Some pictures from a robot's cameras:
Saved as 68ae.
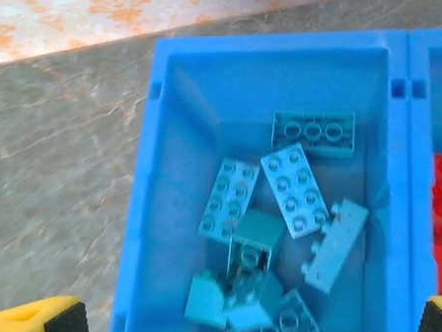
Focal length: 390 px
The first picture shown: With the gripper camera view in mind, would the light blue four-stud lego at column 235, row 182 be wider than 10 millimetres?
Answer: Yes.
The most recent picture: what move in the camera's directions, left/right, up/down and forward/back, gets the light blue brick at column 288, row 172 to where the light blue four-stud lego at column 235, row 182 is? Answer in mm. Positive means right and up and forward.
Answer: -40, -8, 22
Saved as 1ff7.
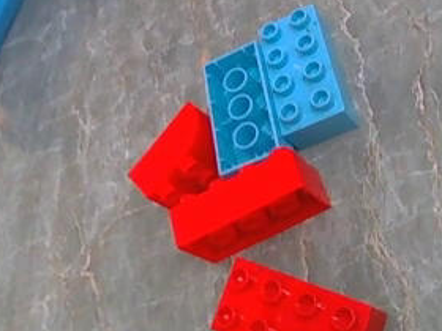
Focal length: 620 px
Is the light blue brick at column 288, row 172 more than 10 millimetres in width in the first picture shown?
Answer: Yes.
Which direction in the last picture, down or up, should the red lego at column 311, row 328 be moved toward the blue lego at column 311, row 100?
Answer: up
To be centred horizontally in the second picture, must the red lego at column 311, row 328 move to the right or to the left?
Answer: left
